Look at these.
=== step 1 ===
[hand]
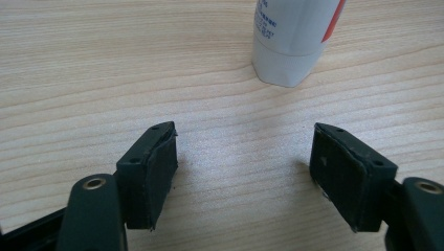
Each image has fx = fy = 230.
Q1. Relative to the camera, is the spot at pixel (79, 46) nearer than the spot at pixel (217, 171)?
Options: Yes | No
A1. No

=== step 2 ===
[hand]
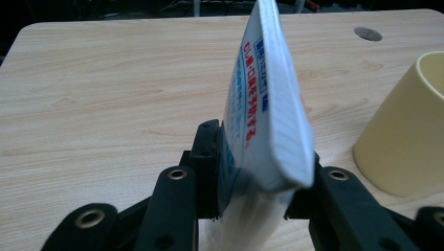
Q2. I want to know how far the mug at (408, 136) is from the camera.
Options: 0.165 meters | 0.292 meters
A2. 0.165 meters

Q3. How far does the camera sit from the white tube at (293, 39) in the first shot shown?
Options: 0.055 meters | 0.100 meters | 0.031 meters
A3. 0.100 meters

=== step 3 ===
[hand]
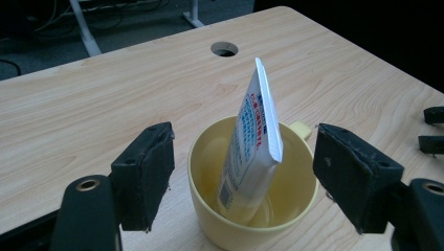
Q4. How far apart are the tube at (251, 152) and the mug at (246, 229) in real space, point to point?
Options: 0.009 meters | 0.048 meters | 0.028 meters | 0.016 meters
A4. 0.048 meters

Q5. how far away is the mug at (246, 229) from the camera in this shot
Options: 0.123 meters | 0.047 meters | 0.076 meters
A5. 0.123 meters

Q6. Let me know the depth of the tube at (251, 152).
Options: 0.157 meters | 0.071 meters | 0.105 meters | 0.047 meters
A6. 0.105 meters

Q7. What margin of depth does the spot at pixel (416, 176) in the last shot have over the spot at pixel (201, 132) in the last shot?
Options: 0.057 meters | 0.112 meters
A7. 0.112 meters

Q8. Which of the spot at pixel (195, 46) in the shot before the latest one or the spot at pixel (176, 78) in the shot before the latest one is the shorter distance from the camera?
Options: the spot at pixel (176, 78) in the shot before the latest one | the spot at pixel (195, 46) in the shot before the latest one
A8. the spot at pixel (176, 78) in the shot before the latest one

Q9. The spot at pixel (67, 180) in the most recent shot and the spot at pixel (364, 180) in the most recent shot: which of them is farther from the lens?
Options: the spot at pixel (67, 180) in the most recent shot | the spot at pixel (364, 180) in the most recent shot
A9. the spot at pixel (67, 180) in the most recent shot

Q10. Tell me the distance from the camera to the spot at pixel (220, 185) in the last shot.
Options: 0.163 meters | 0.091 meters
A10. 0.163 meters

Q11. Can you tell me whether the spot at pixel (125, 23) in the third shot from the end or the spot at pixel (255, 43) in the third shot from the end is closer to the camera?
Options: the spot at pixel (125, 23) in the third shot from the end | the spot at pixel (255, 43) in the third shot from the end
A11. the spot at pixel (255, 43) in the third shot from the end

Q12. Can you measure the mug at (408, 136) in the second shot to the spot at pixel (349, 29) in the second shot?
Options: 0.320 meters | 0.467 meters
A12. 0.320 meters

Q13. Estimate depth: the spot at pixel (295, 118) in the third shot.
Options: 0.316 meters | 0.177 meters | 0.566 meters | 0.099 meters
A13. 0.316 meters

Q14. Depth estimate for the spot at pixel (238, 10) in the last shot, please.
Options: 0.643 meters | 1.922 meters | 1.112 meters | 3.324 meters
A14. 1.922 meters

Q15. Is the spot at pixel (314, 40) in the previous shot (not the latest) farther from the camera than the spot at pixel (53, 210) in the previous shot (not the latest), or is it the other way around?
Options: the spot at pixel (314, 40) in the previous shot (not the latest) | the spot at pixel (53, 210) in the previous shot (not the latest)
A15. the spot at pixel (314, 40) in the previous shot (not the latest)

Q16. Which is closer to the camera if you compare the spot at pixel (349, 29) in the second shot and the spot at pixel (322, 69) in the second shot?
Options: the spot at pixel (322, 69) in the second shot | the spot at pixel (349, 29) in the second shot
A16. the spot at pixel (322, 69) in the second shot

